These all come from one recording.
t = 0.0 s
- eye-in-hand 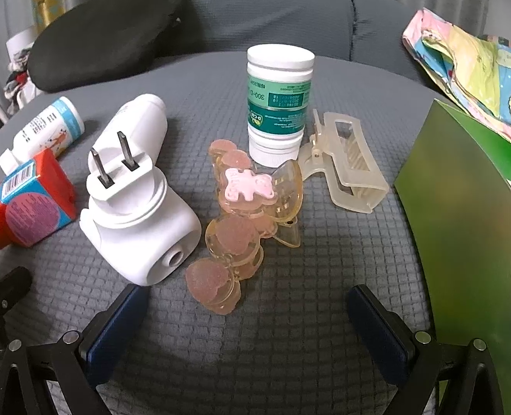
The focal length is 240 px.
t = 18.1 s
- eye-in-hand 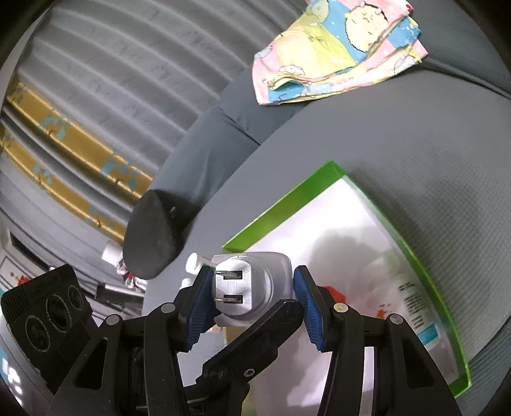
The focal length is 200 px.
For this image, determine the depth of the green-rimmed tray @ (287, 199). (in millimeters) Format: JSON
{"estimate_mm": 251}
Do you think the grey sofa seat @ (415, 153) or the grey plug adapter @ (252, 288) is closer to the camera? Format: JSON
{"estimate": "grey plug adapter"}
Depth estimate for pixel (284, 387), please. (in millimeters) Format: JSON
{"estimate_mm": 172}
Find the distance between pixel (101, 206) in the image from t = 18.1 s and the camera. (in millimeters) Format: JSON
{"estimate_mm": 1035}
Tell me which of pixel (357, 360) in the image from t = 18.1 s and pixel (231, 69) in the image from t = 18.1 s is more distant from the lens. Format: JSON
{"estimate": "pixel (231, 69) in the image from t = 18.1 s"}
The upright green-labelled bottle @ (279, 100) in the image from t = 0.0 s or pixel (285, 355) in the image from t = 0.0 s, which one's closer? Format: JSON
{"estimate": "pixel (285, 355) in the image from t = 0.0 s"}
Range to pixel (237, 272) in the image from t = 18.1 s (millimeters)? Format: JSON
{"estimate_mm": 97}
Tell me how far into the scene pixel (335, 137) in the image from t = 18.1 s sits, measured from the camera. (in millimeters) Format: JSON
{"estimate_mm": 358}
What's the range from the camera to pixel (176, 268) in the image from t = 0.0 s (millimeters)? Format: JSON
{"estimate_mm": 129}
